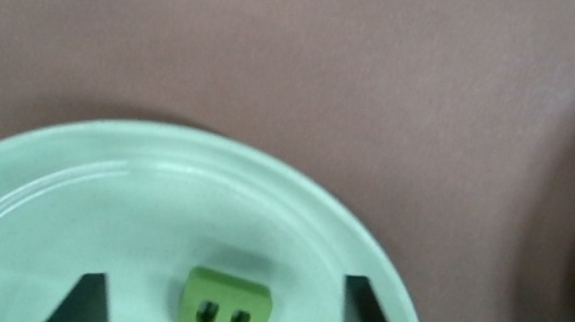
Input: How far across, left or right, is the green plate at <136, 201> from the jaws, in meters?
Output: Left: 0.031 m.
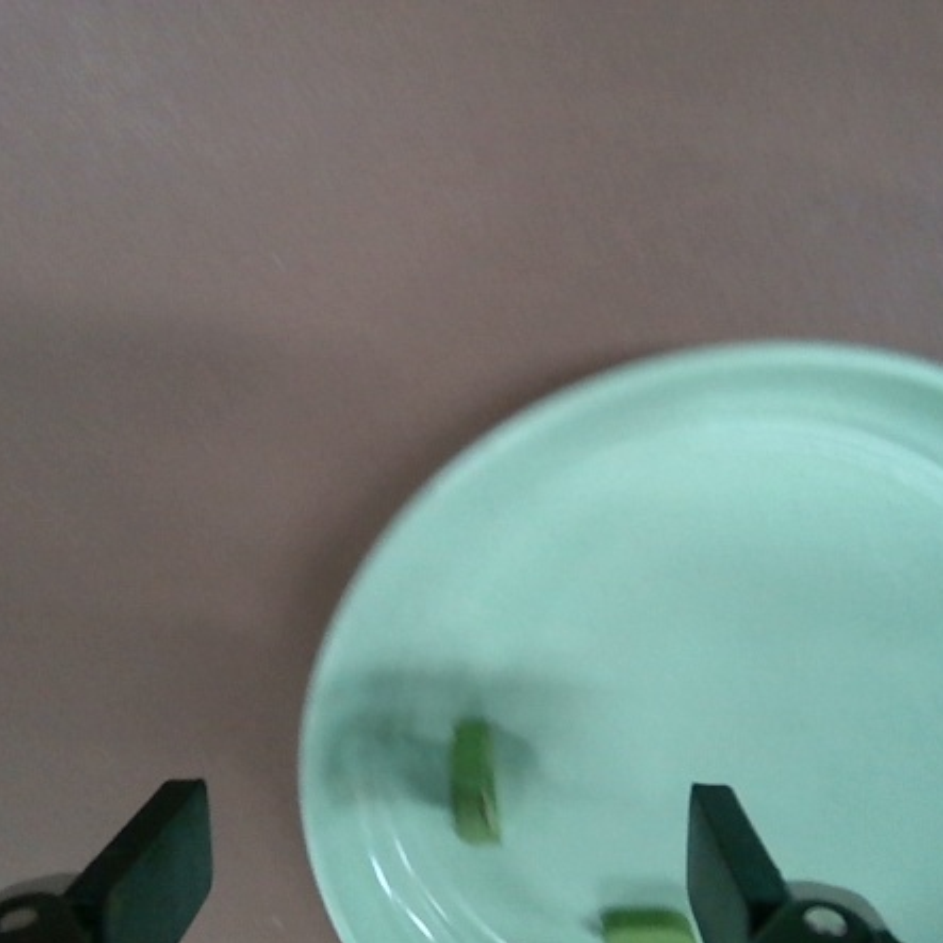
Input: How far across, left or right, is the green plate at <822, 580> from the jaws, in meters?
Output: Right: 0.084 m.
